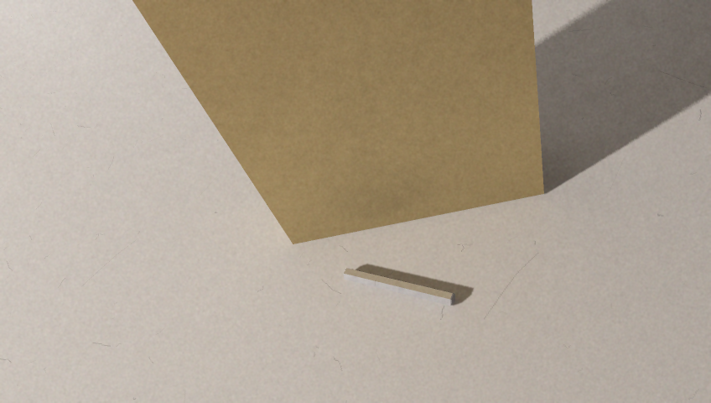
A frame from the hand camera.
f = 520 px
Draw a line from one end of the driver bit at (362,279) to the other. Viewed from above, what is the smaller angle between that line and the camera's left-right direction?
25 degrees

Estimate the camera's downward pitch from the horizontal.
45 degrees

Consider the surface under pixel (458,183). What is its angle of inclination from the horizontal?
90 degrees

